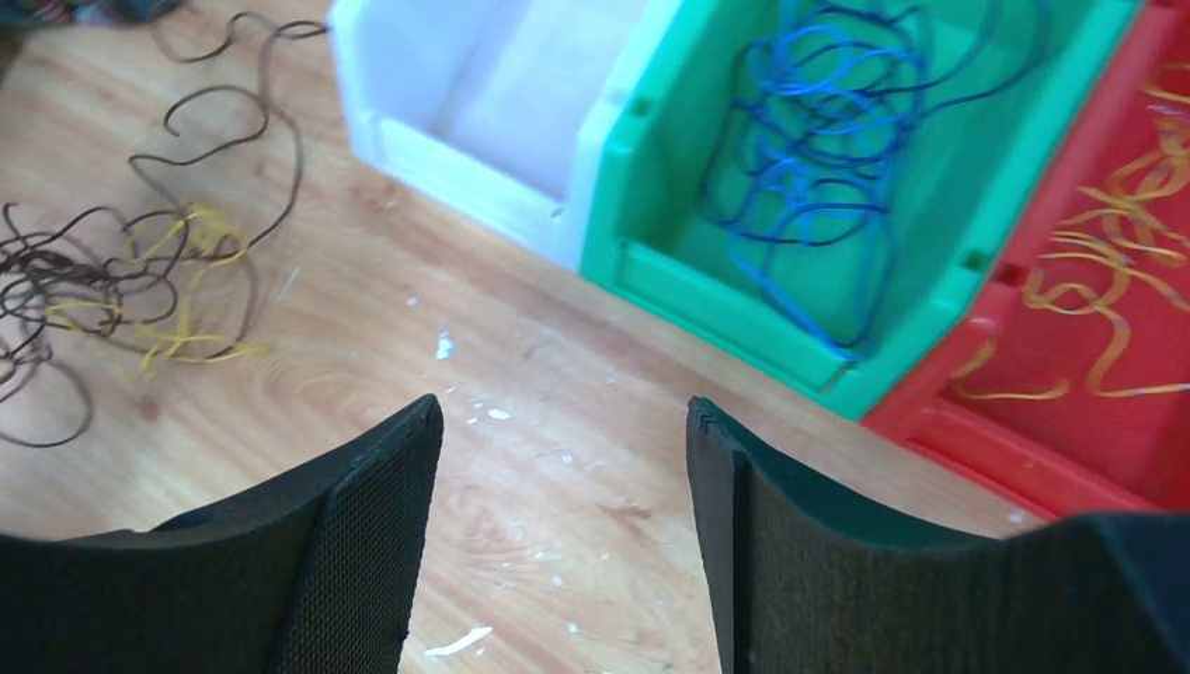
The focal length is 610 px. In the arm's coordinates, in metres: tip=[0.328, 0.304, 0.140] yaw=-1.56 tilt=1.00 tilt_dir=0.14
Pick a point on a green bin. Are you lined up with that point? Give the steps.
Green bin: at (675, 268)
Spot straight below the gripper: (631, 409)
Error right in the picture ≈ 0.024 m
Error up in the picture ≈ 0.052 m
Picture right, in the arm's axes = (cos(yaw), sin(yaw)) = (cos(-1.56), sin(-1.56)) = (0.011, -1.000)
Picture up, in the arm's axes = (-sin(yaw), cos(yaw)) = (1.000, 0.011)
Move = error right × picture right + error up × picture up = 0.024 × (0.011, -1.000) + 0.052 × (1.000, 0.011) = (0.052, -0.023) m
New position = tip + move = (0.328, 0.304) + (0.052, -0.023) = (0.380, 0.281) m
Length of the move = √(0.052² + (-0.023)²) = 0.057 m
Lined up (within 0.02 m)? 0.057 ≥ 0.02, so no
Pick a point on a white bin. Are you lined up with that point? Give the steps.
White bin: at (479, 84)
Spot straight below the gripper: (631, 409)
Error right in the picture ≈ -0.072 m
Error up in the picture ≈ 0.157 m
Picture right, in the arm's axes = (cos(yaw), sin(yaw)) = (cos(-1.56), sin(-1.56)) = (0.011, -1.000)
Picture up, in the arm's axes = (-sin(yaw), cos(yaw)) = (1.000, 0.011)
Move = error right × picture right + error up × picture up = -0.072 × (0.011, -1.000) + 0.157 × (1.000, 0.011) = (0.156, 0.074) m
New position = tip + move = (0.328, 0.304) + (0.156, 0.074) = (0.484, 0.378) m
Length of the move = √(0.156² + 0.074²) = 0.173 m
Lined up (within 0.02 m)? 0.173 ≥ 0.02, so no
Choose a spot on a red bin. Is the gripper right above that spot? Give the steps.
Red bin: at (1040, 407)
Spot straight below the gripper: (631, 409)
Error right in the picture ≈ 0.162 m
Error up in the picture ≈ 0.000 m
Picture right, in the arm's axes = (cos(yaw), sin(yaw)) = (cos(-1.56), sin(-1.56)) = (0.011, -1.000)
Picture up, in the arm's axes = (-sin(yaw), cos(yaw)) = (1.000, 0.011)
Move = error right × picture right + error up × picture up = 0.162 × (0.011, -1.000) + 0.000 × (1.000, 0.011) = (0.002, -0.162) m
New position = tip + move = (0.328, 0.304) + (0.002, -0.162) = (0.330, 0.142) m
Length of the move = √(0.002² + (-0.162)²) = 0.162 m
Lined up (within 0.02 m)? 0.162 ≥ 0.02, so no
